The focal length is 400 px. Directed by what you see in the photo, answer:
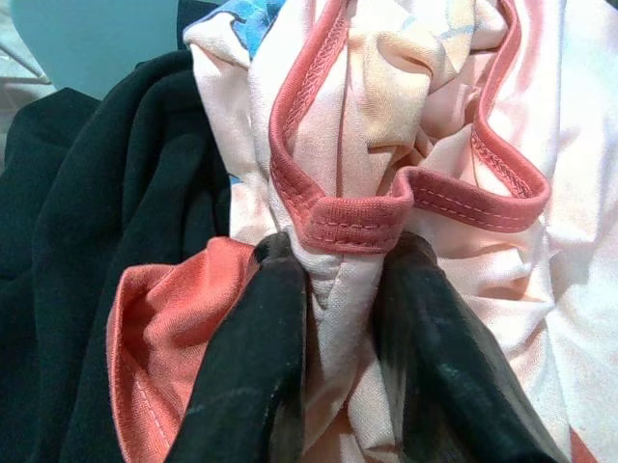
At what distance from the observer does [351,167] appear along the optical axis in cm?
9.3

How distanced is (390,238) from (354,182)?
1.02 inches

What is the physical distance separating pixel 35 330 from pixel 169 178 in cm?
6.4

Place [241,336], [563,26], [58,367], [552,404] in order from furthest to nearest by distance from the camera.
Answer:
[563,26] → [58,367] → [552,404] → [241,336]

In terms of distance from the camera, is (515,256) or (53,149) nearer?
(515,256)

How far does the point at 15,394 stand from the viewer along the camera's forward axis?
0.114 metres

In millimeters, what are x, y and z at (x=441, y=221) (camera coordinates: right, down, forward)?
(30, -3, 90)

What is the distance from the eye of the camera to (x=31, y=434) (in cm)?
10.7

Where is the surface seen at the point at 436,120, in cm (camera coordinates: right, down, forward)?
(3.7, -3.3, 11.4)

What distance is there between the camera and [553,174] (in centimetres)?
12.2

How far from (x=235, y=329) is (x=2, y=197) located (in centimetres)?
14.1

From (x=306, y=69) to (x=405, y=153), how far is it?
34mm

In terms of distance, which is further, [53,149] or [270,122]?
[53,149]

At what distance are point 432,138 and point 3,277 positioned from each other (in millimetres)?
150

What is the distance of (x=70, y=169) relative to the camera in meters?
0.135

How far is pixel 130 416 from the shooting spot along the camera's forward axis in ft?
0.281

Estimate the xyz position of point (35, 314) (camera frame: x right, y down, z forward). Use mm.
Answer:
(-87, 26, 122)

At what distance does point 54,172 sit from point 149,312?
88 mm

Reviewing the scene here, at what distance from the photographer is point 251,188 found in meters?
0.130

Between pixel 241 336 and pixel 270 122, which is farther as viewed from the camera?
pixel 270 122

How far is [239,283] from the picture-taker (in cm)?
8.9

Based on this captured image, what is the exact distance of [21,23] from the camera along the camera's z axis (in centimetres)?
22.4

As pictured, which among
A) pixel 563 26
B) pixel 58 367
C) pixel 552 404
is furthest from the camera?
pixel 563 26
